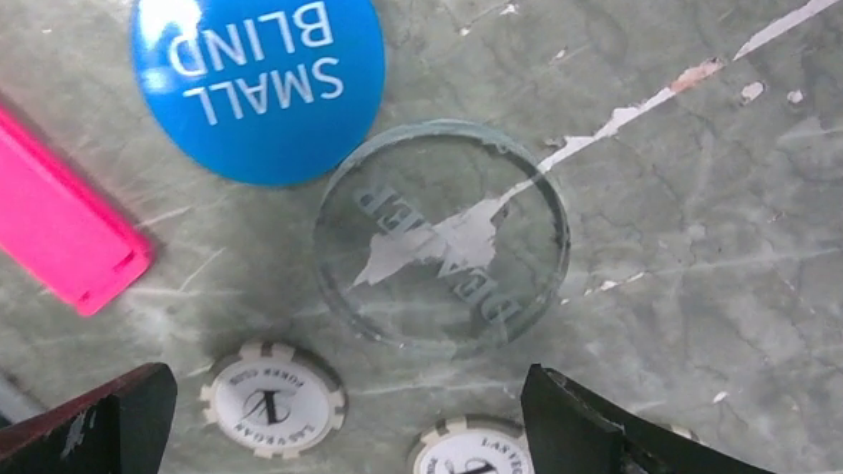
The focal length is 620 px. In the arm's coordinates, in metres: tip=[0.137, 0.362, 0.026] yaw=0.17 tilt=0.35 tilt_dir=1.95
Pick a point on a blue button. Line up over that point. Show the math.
Blue button: pixel (256, 30)
Where the gripper would land: (354, 342)
Error right in the image ≈ -0.016 m
Error up in the image ≈ 0.077 m
Image right, in the arm's axes = (cos(yaw), sin(yaw)) = (cos(0.17), sin(0.17)) = (0.986, 0.169)
Image up, in the arm's axes = (-sin(yaw), cos(yaw)) = (-0.169, 0.986)
Move = error right * image right + error up * image up = -0.016 * (0.986, 0.169) + 0.077 * (-0.169, 0.986) = (-0.029, 0.073) m
Target = tip + move = (0.137, 0.362) + (-0.029, 0.073) = (0.108, 0.435) m
Distance to move = sqrt((-0.029)^2 + 0.073^2) = 0.079 m
Lined up to begin with (within 0.02 m)? 0.079 >= 0.02, so no
